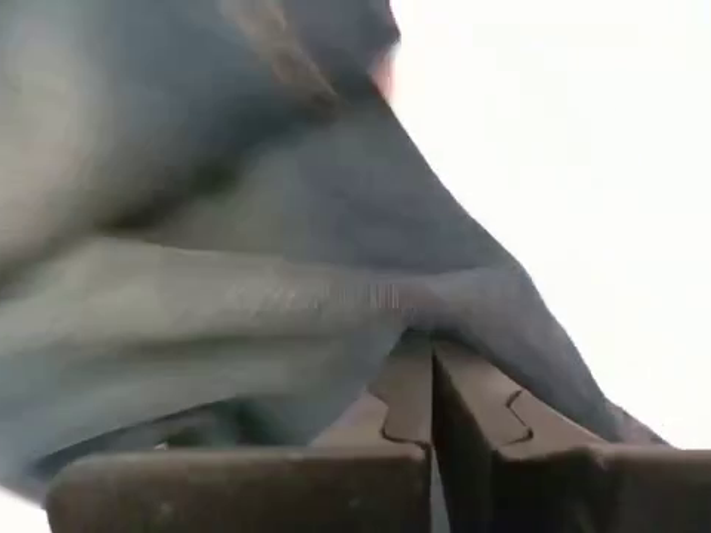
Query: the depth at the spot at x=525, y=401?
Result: 7 centimeters
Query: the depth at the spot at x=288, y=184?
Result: 16 centimeters
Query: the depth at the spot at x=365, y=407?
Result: 7 centimeters
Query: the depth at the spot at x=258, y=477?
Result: 4 centimeters
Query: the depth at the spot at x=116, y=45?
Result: 15 centimeters
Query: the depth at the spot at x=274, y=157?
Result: 16 centimeters
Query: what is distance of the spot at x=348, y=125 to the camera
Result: 16 centimeters
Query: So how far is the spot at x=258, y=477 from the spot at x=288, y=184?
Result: 13 centimeters
